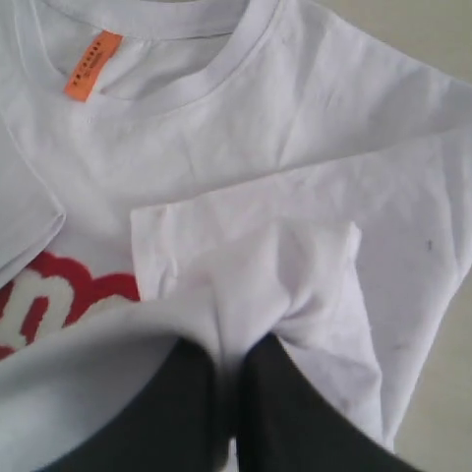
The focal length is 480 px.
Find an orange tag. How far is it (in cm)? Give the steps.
Pixel: (103, 46)
Edges: (72, 98), (111, 33)
Apparent span = √((111 - 72)² + (98 - 33)²) = 76 px
Actual span ≈ 4.9 cm
Depth = focal length × actual span / apparent span = 480 × 4.9 / 76 = 30.9 cm
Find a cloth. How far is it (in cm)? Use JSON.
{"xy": [219, 97], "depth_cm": 27.9}
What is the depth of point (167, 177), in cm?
27.2
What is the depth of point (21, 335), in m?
0.260
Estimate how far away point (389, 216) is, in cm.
25.1
